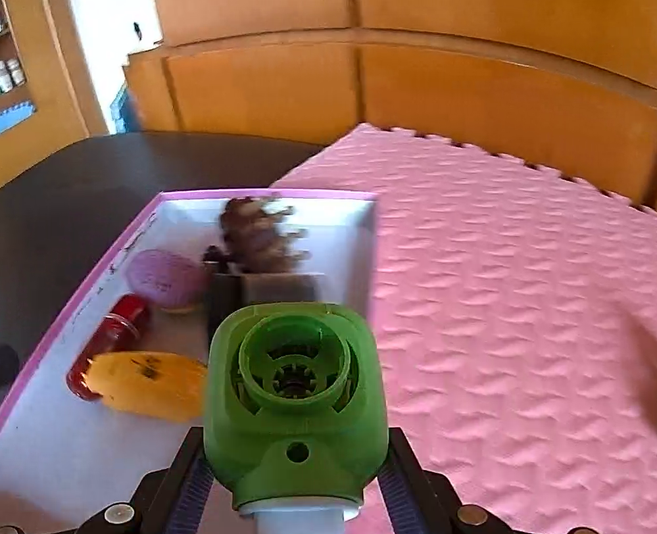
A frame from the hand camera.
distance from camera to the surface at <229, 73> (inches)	23.1
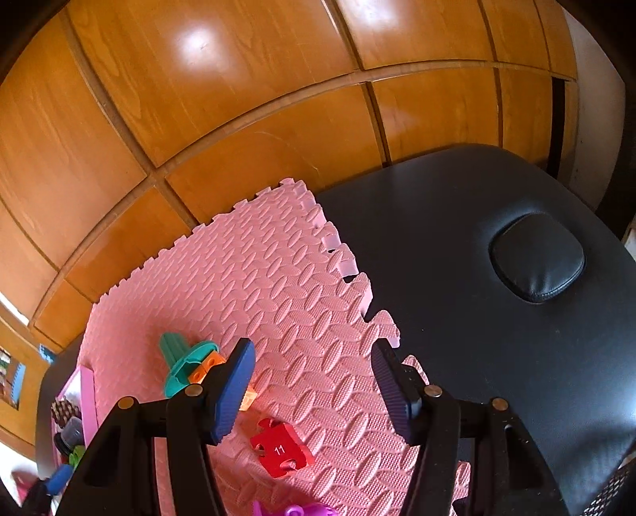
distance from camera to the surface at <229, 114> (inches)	11.9
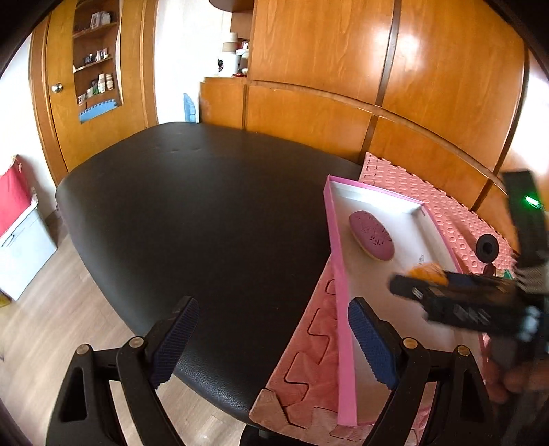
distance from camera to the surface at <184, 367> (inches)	5.8
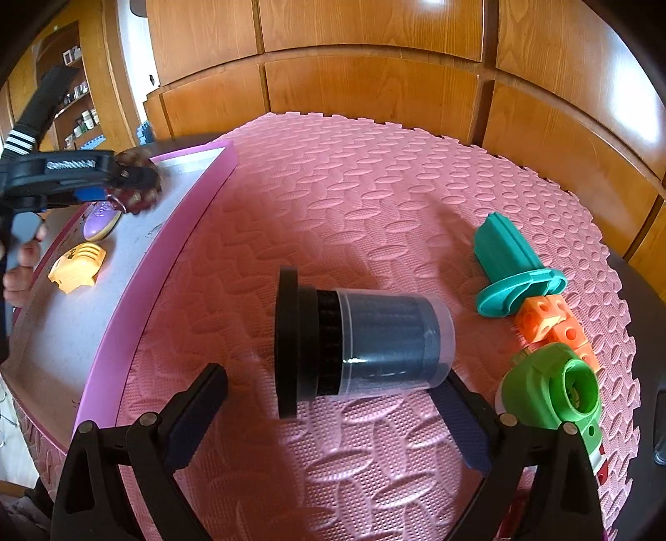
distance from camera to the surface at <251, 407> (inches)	4.2
